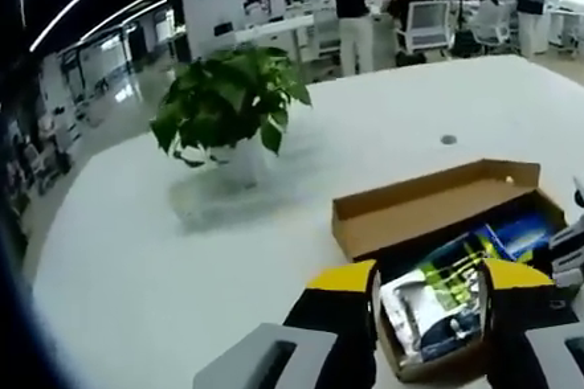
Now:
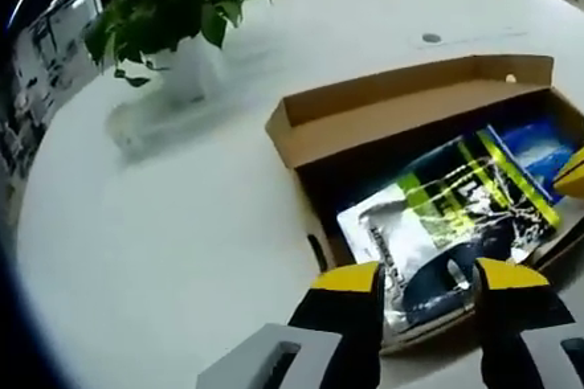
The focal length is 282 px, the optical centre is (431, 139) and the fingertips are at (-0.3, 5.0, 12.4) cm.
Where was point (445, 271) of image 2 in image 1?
[449, 328]
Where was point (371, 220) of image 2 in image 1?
[401, 292]
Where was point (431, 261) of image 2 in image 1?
[440, 320]
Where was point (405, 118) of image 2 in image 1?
[427, 220]
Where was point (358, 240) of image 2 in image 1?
[391, 305]
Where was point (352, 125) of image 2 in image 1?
[388, 224]
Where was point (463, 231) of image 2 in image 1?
[464, 301]
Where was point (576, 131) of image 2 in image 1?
[558, 221]
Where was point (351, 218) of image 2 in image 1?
[387, 291]
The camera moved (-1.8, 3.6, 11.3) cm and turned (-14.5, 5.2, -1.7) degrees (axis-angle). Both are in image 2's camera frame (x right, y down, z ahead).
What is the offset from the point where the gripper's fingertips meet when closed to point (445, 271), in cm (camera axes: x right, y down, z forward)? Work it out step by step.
Match in image 1: (449, 328)
Lens distortion: too large to triangulate
Depth by eye ~ 20.0 cm
Right of the camera ~ 1.1 cm
Down from the camera ~ 10.2 cm
Offset = (right, down, depth) - fingertips = (1.1, 10.2, 20.0) - (-0.3, 5.0, 12.4) = (1.4, 5.2, 7.6) cm
Would closing now pinch that exact spot? no
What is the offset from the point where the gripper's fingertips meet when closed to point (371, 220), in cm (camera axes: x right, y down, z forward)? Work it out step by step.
Match in image 1: (401, 292)
Lens distortion: too large to triangulate
Depth by eye ~ 23.5 cm
Right of the camera ~ -5.2 cm
Down from the camera ~ 7.1 cm
Offset = (right, down, depth) - fingertips = (-5.2, 7.1, 23.5) - (-0.3, 5.0, 12.4) = (-4.9, 2.1, 11.1) cm
Would closing now pinch that exact spot? no
